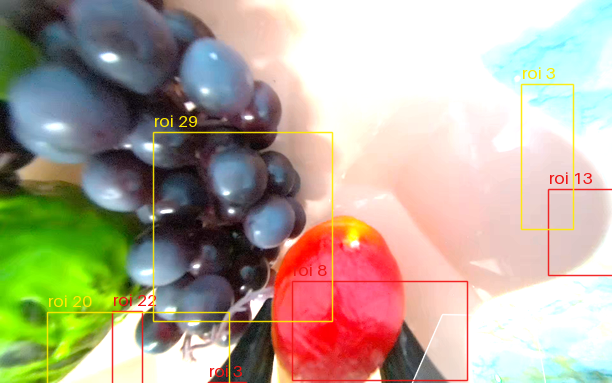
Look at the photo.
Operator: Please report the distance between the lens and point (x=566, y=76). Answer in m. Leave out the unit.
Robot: 0.100
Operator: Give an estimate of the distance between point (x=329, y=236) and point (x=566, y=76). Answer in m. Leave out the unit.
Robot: 0.133
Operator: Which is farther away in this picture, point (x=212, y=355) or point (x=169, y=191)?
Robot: point (x=212, y=355)
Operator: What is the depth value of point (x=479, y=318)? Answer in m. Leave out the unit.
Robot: 0.141
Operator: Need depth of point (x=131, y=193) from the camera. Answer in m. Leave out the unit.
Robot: 0.062
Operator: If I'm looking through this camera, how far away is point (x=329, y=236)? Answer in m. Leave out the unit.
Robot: 0.067
